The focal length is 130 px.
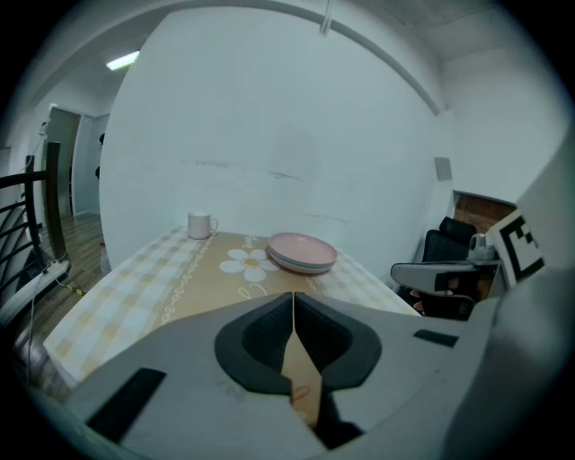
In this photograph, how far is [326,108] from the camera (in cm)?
50.1

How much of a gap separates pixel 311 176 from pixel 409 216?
875mm

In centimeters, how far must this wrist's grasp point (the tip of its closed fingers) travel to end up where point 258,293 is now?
21.0

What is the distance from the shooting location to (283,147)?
0.52 meters

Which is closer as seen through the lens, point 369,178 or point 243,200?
point 243,200

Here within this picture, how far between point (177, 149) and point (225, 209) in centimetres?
33.8

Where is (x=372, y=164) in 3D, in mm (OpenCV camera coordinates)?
(456, -352, 644)

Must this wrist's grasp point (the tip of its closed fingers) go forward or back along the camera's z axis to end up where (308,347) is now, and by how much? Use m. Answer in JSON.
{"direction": "back", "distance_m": 0.027}

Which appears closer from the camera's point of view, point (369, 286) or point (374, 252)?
point (369, 286)

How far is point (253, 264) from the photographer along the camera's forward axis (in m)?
0.39

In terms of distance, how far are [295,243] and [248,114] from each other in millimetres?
582

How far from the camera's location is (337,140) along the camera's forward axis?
56.3 centimetres

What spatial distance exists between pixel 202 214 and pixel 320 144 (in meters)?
0.58

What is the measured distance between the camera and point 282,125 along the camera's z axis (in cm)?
49.1

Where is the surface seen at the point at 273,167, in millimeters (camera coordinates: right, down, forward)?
(-70, -256, 540)

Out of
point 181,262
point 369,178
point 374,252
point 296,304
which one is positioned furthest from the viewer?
point 374,252

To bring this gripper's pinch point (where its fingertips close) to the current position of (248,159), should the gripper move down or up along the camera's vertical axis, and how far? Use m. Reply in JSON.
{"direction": "up", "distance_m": 0.335}

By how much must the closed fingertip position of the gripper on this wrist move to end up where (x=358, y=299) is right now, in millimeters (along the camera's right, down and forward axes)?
(173, 138, 205)

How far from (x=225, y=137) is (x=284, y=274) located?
1.837 feet

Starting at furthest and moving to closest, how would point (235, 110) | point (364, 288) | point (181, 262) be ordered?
point (235, 110) → point (364, 288) → point (181, 262)

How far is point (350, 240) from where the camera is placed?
74.7 cm

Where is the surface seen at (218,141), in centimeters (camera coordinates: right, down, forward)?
(-28.8, -35.0, 45.4)

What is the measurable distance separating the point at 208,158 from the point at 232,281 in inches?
19.07

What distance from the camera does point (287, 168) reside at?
1.818ft

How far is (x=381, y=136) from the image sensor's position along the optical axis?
1.982ft

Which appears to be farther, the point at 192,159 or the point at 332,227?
the point at 332,227

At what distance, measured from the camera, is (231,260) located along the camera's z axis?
1.238ft
